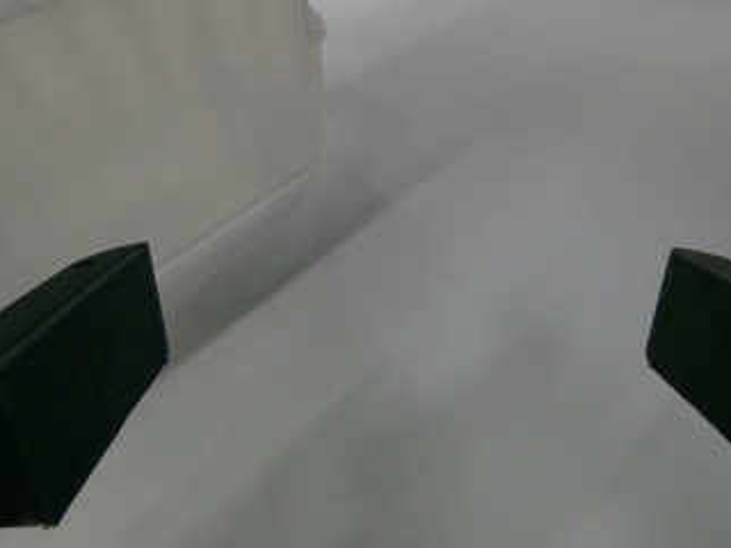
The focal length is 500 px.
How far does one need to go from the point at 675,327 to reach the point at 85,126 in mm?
136

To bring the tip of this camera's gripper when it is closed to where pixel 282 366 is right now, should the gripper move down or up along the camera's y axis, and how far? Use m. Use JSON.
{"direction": "down", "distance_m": 0.021}

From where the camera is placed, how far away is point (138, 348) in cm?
8.1

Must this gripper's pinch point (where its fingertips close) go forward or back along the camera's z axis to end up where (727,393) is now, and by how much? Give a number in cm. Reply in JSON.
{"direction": "back", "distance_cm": 3.7}

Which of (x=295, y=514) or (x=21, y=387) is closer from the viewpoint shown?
(x=21, y=387)

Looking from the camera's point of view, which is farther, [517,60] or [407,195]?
[517,60]

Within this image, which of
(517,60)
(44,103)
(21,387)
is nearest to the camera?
(21,387)

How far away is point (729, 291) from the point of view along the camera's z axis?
0.240ft

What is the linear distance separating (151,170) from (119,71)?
0.03 m

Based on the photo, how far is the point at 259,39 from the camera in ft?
0.46

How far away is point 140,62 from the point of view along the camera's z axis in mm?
121

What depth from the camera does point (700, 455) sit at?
12.4 cm

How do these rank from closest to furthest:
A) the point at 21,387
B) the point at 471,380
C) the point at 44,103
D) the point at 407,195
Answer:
the point at 21,387 < the point at 44,103 < the point at 471,380 < the point at 407,195

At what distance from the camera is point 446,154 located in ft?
0.65

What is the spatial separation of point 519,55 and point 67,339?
0.23 metres

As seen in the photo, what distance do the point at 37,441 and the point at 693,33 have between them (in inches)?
12.11

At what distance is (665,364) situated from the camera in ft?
0.29

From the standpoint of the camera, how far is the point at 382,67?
0.774 ft

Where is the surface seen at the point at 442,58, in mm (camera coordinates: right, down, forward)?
(37, -105, 238)

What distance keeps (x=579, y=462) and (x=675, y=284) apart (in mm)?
61

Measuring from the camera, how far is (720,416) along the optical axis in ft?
0.25

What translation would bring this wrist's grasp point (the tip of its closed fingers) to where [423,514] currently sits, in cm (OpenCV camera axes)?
(0.2, 5.2, 0.7)

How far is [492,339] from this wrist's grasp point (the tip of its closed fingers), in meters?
0.05

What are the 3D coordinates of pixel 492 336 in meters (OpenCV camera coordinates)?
(0.038, 0.019, 0.148)

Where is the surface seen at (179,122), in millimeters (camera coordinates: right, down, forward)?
(-52, -43, 139)

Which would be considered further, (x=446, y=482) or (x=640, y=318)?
(x=640, y=318)

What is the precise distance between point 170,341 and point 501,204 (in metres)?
0.12
